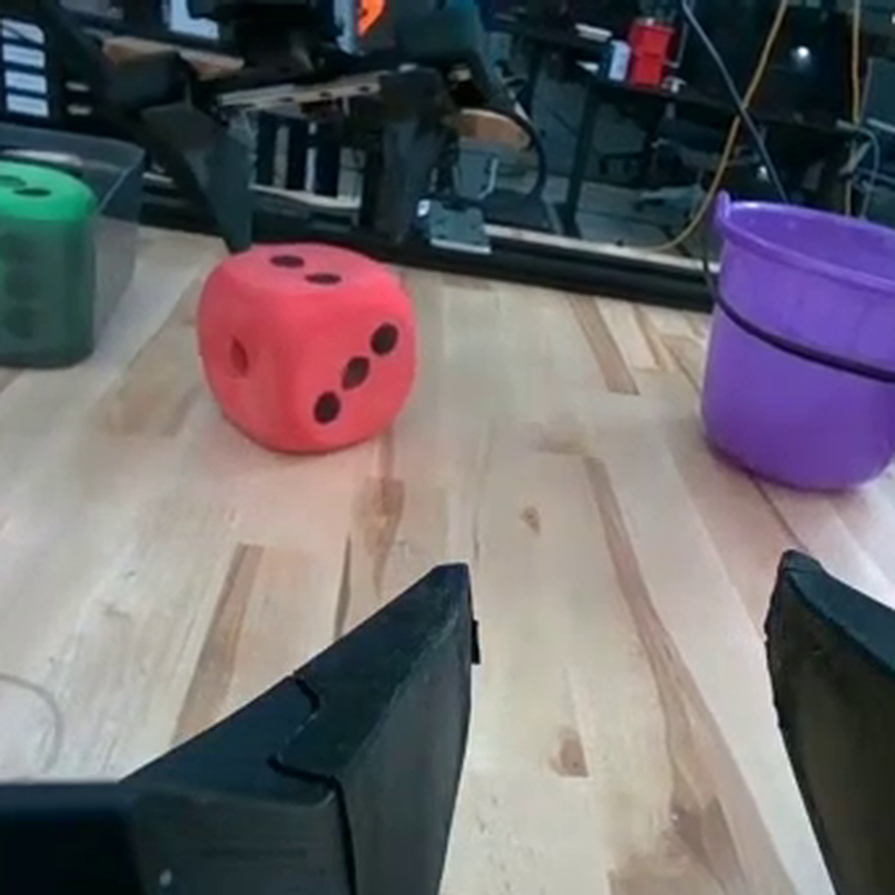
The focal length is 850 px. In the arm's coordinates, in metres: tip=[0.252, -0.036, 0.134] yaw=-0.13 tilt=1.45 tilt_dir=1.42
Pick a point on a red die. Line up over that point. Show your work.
Red die: at (304, 310)
Spot straight below the gripper: below the picture
Error right in the picture ≈ -0.108 m
Error up in the picture ≈ 0.272 m
Picture right, in the arm's axes = (cos(yaw), sin(yaw)) = (cos(-0.13), sin(-0.13)) = (0.992, -0.130)
Picture up, in the arm's axes = (-sin(yaw), cos(yaw)) = (0.130, 0.992)
Move = error right × picture right + error up × picture up = -0.108 × (0.992, -0.130) + 0.272 × (0.130, 0.992) = (-0.072, 0.284) m
Goal = tip + move = (0.252, -0.036) + (-0.072, 0.284) = (0.180, 0.248) m
Distance to move = √((-0.072)² + 0.284²) = 0.293 m
Lined up already (within 0.02 m)? 0.293 ≥ 0.02, so no
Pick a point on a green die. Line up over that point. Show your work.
Green die: at (1, 278)
Spot straight below the gripper: below the picture
Error right in the picture ≈ -0.266 m
Error up in the picture ≈ 0.317 m
Picture right, in the arm's axes = (cos(yaw), sin(yaw)) = (cos(-0.13), sin(-0.13)) = (0.992, -0.130)
Picture up, in the arm's axes = (-sin(yaw), cos(yaw)) = (0.130, 0.992)
Move = error right × picture right + error up × picture up = -0.266 × (0.992, -0.130) + 0.317 × (0.130, 0.992) = (-0.223, 0.349) m
Goal = tip + move = (0.252, -0.036) + (-0.223, 0.349) = (0.029, 0.313) m
Distance to move = √((-0.223)² + 0.349²) = 0.414 m
Lined up already (within 0.02 m)? 0.414 ≥ 0.02, so no
